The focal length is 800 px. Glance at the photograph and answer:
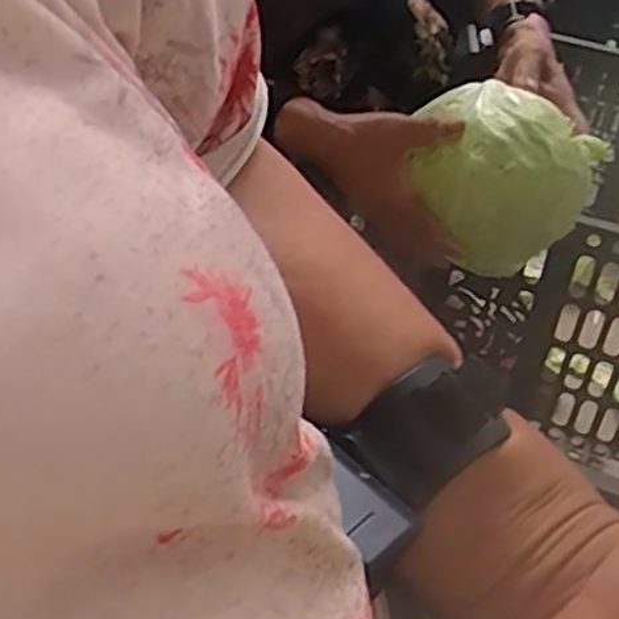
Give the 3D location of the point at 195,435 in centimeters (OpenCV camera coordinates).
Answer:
(-1.8, 2.0, 12.8)

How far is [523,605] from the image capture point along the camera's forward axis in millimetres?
253

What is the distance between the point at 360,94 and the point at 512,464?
0.671m

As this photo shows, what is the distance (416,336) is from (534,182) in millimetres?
416

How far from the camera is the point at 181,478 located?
12.8 cm

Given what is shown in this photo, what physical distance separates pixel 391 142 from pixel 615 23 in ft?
4.990

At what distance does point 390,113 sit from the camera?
2.115 ft

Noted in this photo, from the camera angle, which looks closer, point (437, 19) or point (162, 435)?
point (162, 435)

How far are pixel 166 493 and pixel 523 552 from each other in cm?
16.5

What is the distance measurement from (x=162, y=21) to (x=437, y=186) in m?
0.469

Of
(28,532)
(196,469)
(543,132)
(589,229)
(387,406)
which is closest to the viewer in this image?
(28,532)

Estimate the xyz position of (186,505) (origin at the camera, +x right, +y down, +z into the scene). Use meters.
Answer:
(-0.020, 0.032, 0.132)

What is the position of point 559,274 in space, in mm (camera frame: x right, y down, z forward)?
(263, -37, 860)

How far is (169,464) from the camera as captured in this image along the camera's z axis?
12.5cm

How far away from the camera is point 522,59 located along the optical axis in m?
0.747

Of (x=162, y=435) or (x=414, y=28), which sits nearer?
(x=162, y=435)

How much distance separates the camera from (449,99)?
0.689 m

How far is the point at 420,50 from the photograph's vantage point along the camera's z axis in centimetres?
84.7

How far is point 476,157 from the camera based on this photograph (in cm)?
63.8

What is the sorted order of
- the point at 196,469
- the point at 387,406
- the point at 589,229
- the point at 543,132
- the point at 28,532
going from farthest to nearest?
the point at 589,229, the point at 543,132, the point at 387,406, the point at 196,469, the point at 28,532

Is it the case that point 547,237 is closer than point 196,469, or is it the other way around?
point 196,469

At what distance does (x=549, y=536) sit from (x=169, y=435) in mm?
175

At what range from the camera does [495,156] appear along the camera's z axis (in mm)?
633
